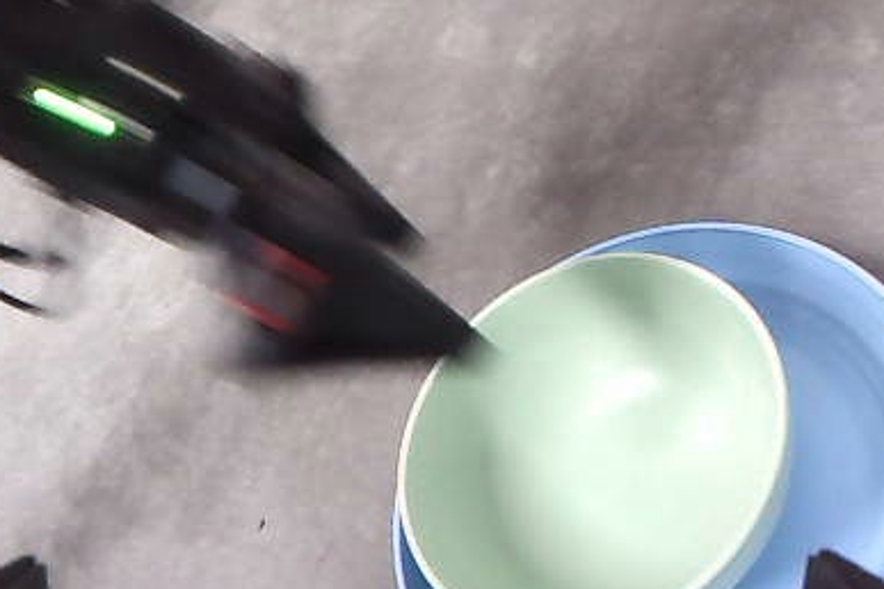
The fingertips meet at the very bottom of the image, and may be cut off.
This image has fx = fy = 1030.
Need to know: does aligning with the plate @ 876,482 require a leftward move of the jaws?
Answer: no
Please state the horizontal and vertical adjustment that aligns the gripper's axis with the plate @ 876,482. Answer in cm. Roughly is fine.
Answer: right: 14 centimeters / down: 9 centimeters
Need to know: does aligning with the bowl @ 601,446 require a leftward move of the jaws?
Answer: no
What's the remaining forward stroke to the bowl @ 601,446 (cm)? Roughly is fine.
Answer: 24 centimeters
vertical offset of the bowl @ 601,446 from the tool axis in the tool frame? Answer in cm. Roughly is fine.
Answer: down: 11 centimeters
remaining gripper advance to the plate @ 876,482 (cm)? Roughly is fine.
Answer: 19 centimeters
